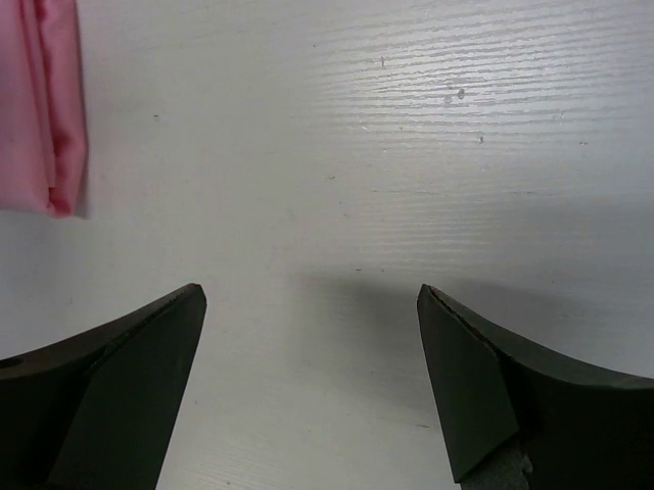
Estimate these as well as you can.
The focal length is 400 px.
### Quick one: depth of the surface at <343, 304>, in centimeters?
That's 23.0 cm.

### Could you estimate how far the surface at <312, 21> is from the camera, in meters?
0.202 m from the camera.

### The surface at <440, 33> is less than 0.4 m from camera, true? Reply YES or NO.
YES

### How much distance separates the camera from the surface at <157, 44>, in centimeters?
Close to 24.3 cm.

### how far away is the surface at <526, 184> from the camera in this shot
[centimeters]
I'd say 17.9 cm.

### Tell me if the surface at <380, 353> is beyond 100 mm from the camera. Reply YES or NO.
YES

